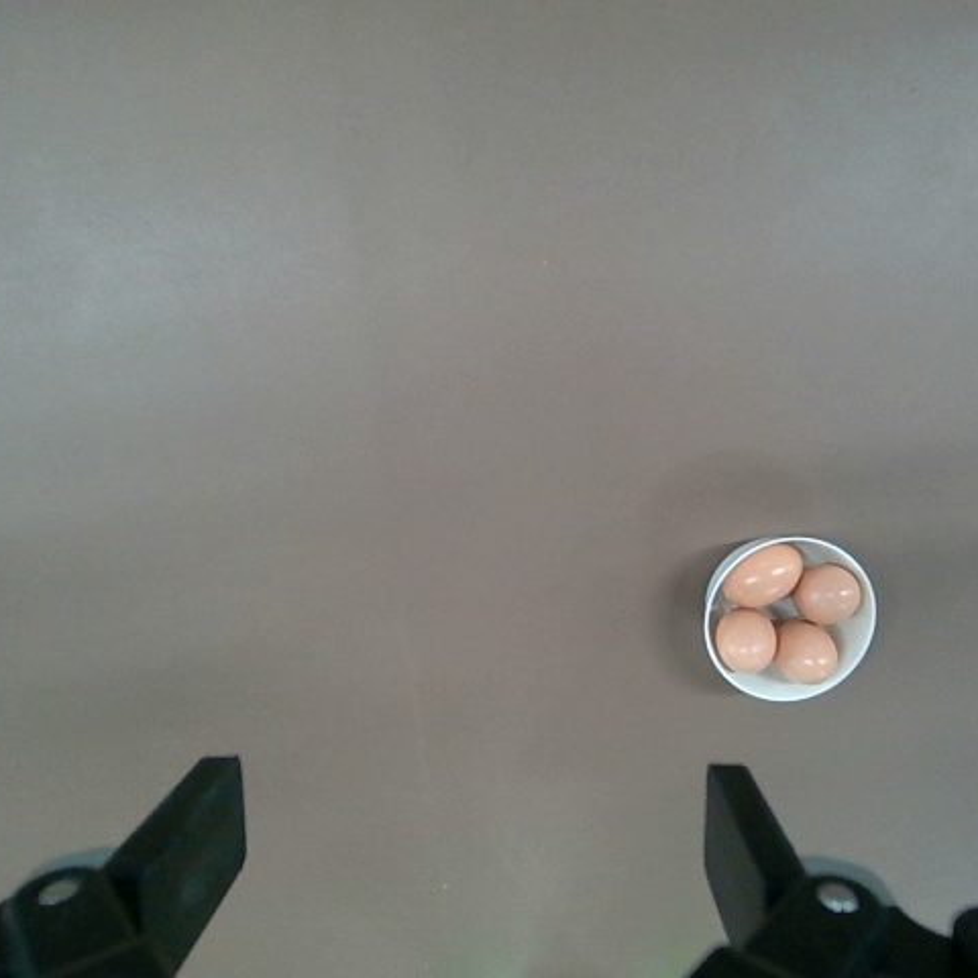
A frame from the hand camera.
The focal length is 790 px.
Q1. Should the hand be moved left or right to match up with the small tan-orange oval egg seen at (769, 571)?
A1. Right.

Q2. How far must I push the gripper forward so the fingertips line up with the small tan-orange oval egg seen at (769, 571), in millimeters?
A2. ~371 millimetres.

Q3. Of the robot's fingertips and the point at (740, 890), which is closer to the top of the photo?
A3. The robot's fingertips.

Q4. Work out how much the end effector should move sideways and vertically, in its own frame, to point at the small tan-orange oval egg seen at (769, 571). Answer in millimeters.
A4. Right: 176 millimetres, then down: 38 millimetres.

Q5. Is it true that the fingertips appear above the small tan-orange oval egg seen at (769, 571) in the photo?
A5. No.

